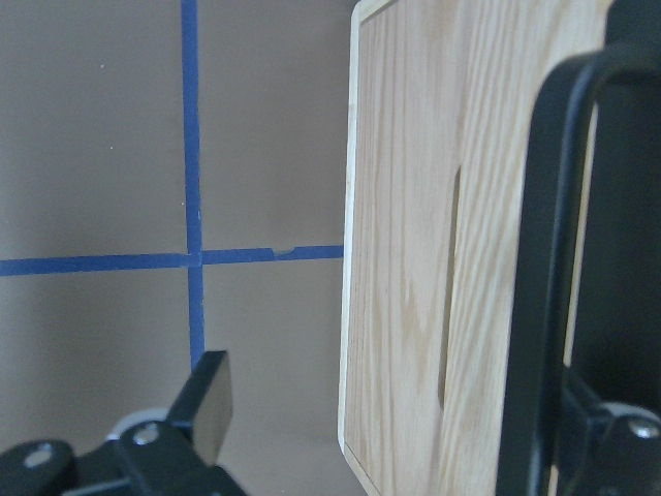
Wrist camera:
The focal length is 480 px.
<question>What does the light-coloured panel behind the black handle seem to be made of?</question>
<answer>Wood</answer>
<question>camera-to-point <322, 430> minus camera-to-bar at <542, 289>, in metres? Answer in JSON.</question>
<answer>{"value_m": 0.273}</answer>
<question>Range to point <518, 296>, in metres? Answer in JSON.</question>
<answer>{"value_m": 0.126}</answer>
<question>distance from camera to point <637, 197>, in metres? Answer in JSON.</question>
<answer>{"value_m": 0.135}</answer>
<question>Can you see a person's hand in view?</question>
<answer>No</answer>
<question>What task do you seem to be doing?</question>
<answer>Gripping or pulling a black handle</answer>
